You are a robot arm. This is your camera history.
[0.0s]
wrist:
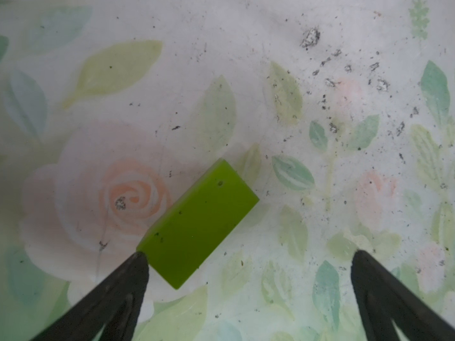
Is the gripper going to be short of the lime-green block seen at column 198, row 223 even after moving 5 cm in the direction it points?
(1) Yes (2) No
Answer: (2)
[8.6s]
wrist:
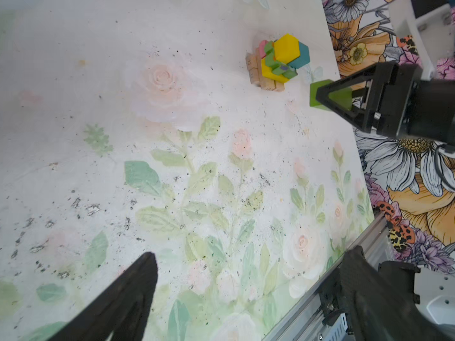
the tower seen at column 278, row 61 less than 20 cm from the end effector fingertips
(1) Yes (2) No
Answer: (2)
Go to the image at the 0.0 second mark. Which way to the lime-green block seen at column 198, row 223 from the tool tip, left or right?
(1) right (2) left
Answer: (2)
